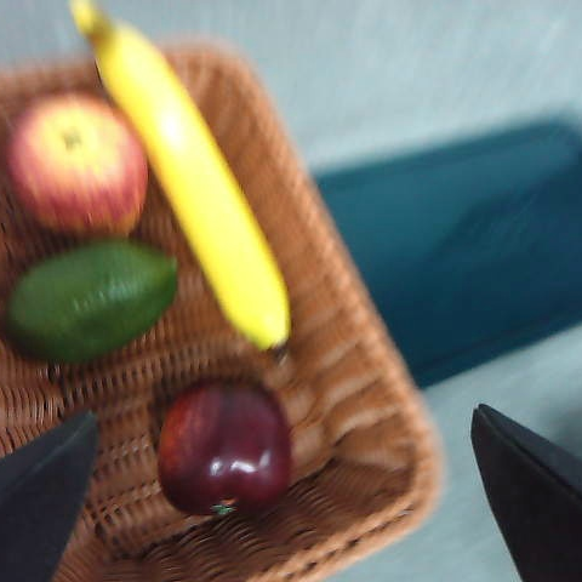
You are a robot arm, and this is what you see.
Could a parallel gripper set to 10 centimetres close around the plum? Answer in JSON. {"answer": true}
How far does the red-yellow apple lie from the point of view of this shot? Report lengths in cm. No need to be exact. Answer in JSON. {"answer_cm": 27}
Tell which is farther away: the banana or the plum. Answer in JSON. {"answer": "banana"}
